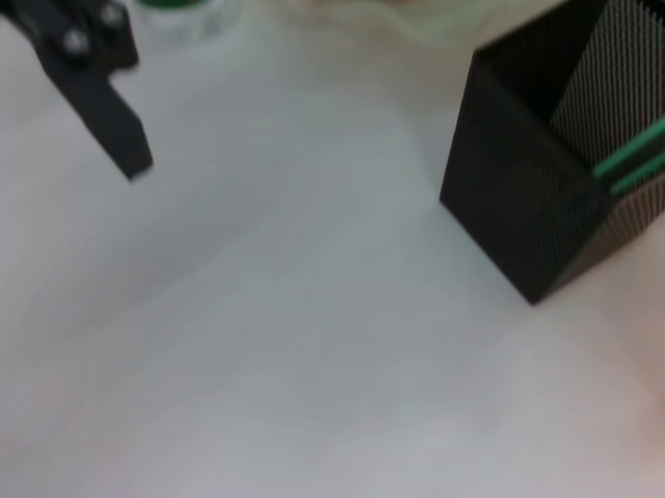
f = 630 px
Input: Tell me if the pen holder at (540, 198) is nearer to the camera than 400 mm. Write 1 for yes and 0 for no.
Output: 1
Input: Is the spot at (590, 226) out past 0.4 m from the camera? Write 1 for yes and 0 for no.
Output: 0
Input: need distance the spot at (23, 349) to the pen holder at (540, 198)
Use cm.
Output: 23.8 cm
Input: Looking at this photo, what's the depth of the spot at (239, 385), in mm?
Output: 284 mm
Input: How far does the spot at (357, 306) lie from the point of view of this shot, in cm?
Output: 29.7 cm
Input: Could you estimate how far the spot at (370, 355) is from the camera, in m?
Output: 0.287 m
